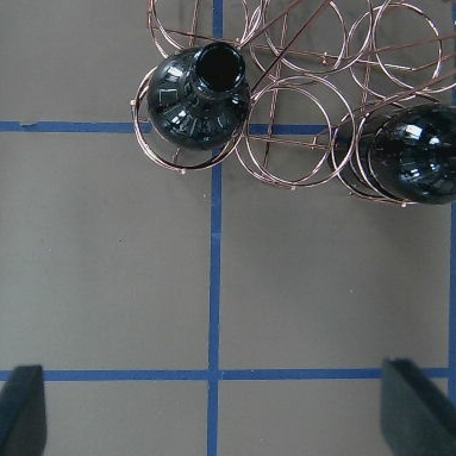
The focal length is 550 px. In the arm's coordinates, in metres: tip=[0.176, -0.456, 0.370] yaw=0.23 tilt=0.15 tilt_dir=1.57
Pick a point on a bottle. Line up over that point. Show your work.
Bottle: at (425, 152)
Going straight down, the gripper lands at: (169, 251)
Gap right in the picture ≈ 0.166 m
Gap up in the picture ≈ 0.077 m
Picture right, in the arm's axes = (cos(yaw), sin(yaw)) = (cos(0.23), sin(0.23)) = (0.974, 0.228)
Picture up, in the arm's axes = (-sin(yaw), cos(yaw)) = (-0.228, 0.974)
Move = gap right × picture right + gap up × picture up = 0.166 × (0.974, 0.228) + 0.077 × (-0.228, 0.974) = (0.144, 0.113) m
New position = tip + move = (0.176, -0.456) + (0.144, 0.113) = (0.320, -0.343) m
Length of the move = √(0.144² + 0.113²) = 0.183 m
Lined up before the move (within 0.02 m)? 0.183 ≥ 0.02, so no
